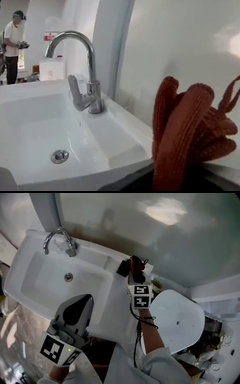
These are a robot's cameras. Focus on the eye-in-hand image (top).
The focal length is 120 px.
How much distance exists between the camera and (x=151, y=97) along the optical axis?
495mm

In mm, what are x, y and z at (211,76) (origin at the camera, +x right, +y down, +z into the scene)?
(247, -59, 266)

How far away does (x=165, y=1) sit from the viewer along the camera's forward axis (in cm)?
38.9

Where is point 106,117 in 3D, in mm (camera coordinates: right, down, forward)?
(-48, 71, 423)

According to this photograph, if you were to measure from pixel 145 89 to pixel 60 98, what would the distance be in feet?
1.45

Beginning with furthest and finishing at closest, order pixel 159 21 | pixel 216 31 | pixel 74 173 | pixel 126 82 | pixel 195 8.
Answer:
pixel 126 82
pixel 159 21
pixel 74 173
pixel 195 8
pixel 216 31

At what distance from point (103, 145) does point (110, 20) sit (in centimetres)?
62.1

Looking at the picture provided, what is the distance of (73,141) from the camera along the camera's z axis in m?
0.48

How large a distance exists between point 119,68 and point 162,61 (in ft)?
1.06

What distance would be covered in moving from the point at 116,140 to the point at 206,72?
1.043ft

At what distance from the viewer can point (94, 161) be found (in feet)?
1.22

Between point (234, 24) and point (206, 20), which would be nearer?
point (234, 24)

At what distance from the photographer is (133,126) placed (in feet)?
1.06

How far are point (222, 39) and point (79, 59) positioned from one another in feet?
2.78

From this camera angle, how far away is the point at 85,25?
75.1cm

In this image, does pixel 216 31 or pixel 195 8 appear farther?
pixel 195 8

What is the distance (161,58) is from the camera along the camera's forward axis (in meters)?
0.43

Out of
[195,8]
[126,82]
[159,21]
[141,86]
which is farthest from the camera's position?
[126,82]

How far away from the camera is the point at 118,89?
2.424 ft

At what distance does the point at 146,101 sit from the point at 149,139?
268mm

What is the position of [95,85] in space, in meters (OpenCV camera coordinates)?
(-0.081, -0.031, 0.423)

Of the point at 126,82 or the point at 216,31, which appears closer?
the point at 216,31

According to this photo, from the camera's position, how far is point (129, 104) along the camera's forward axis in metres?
0.64
